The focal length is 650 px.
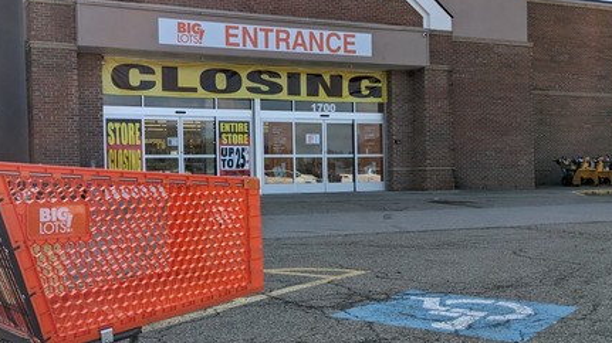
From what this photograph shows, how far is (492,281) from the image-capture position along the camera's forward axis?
23.9 feet

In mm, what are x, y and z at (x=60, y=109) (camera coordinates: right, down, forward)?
(-6215, -1565, 16150)

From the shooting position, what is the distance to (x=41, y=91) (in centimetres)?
1596

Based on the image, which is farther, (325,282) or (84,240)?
(325,282)

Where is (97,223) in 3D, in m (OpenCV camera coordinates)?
(-0.98, 0.24, 3.00)

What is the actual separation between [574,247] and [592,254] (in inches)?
27.2

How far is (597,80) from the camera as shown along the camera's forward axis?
27.9m

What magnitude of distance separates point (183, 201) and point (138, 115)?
1521 centimetres

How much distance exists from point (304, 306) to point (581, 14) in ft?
83.1

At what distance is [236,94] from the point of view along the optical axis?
63.2ft

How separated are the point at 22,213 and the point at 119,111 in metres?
15.6

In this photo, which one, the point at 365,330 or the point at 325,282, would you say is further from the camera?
the point at 325,282

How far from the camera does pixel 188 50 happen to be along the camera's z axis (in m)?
17.6

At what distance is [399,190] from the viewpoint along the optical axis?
2141 centimetres

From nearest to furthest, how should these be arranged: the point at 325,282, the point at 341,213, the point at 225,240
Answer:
the point at 225,240, the point at 325,282, the point at 341,213

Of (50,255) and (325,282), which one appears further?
(325,282)

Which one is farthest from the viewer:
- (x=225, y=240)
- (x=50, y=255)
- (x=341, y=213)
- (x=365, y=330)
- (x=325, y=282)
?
(x=341, y=213)

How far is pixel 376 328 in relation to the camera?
210 inches

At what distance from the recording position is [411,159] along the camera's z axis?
2152 cm

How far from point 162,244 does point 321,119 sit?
17.7 metres

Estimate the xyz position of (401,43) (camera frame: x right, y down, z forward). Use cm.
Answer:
(293, -398, 2046)

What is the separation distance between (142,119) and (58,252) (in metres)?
15.7

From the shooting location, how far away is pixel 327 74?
20730 millimetres
